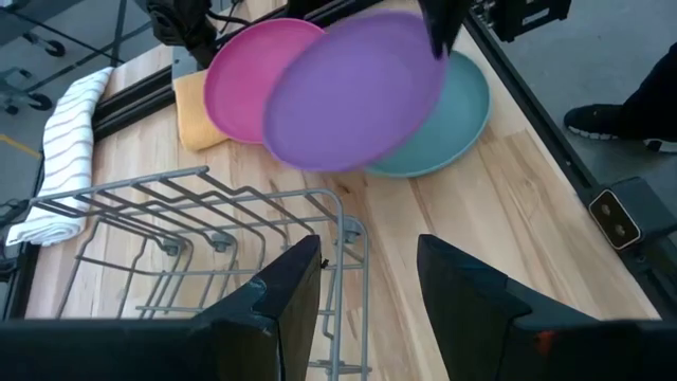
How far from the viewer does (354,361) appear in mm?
320

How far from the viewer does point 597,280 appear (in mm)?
283

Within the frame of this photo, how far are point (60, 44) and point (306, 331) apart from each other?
3.927 m

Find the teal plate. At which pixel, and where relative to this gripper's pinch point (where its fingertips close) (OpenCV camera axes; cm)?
(444, 116), offset (11.0, -10.9, 28.9)

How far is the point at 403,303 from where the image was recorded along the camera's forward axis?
0.327 metres

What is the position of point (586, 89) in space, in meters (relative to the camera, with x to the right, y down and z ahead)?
(0.786, -0.337, 1.089)

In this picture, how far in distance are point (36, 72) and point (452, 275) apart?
406.1 centimetres

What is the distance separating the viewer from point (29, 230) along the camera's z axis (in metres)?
0.537

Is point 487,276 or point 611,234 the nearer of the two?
point 487,276

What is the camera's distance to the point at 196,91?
524 millimetres

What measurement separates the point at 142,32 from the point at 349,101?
2.972 m

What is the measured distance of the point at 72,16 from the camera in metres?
3.193

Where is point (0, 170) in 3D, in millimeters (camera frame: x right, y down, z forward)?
(-2442, -168, 2431)

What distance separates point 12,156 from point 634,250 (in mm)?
3449

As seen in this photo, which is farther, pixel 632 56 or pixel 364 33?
pixel 632 56

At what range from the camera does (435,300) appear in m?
0.094

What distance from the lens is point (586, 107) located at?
996 millimetres

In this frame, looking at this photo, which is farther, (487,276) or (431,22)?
(431,22)
